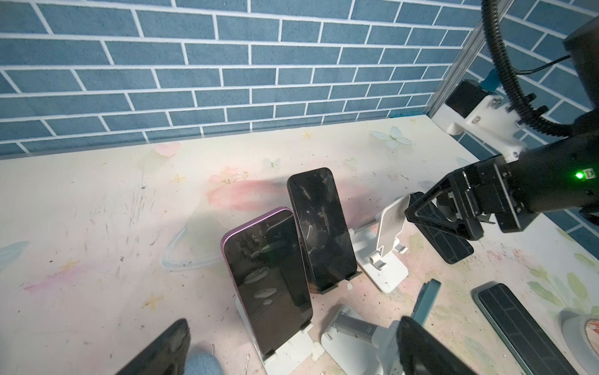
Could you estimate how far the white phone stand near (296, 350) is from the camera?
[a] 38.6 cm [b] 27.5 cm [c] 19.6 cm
b
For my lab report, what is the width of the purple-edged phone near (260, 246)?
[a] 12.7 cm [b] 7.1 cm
b
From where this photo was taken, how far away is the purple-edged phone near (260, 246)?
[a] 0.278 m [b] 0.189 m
b
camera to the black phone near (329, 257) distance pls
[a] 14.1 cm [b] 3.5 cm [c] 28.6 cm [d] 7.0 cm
c
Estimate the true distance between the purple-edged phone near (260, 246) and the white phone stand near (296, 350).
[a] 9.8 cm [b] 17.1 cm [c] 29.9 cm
b
